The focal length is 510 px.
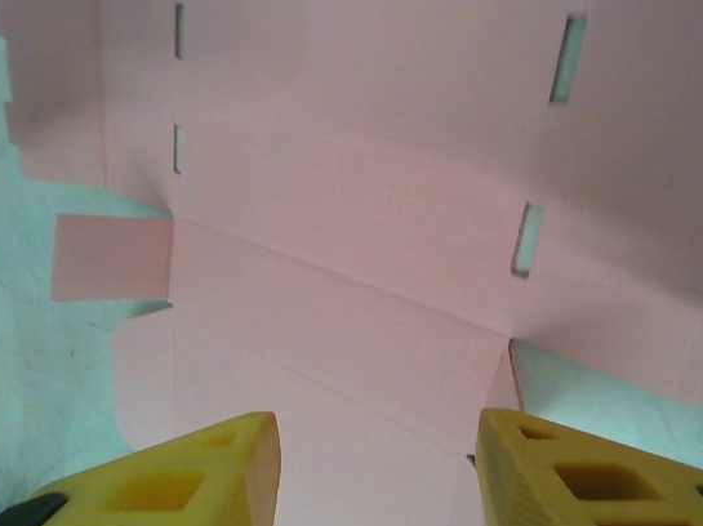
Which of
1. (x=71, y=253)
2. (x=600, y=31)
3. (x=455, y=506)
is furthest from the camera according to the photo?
(x=71, y=253)

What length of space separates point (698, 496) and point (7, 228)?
36.7 cm

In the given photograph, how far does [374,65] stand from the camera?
5.87 inches

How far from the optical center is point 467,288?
0.146 m

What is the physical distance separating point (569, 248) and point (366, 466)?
10.7cm

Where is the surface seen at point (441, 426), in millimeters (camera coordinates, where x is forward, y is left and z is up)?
(161, -29, -52)

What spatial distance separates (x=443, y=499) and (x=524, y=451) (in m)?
0.107

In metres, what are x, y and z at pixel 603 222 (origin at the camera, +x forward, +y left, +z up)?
(0.122, -0.062, 0.010)

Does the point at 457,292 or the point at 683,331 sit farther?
the point at 457,292

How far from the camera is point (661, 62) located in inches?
4.25

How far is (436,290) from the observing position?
152 millimetres

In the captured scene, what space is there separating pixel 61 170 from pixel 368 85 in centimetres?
17.0

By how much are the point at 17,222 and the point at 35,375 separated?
0.102 meters

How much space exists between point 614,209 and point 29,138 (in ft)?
0.809

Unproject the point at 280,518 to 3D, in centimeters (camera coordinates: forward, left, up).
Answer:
(21.8, 3.0, -10.9)

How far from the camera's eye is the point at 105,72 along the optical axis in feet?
0.747

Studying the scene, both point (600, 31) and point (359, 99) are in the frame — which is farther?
point (359, 99)

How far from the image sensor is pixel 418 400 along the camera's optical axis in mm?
164

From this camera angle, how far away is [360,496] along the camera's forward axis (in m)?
0.189

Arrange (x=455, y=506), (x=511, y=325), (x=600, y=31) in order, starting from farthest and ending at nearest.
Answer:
(x=455, y=506)
(x=511, y=325)
(x=600, y=31)

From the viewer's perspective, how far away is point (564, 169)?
12.4 cm

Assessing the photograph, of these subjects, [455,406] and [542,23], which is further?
[455,406]

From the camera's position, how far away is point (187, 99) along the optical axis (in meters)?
0.200
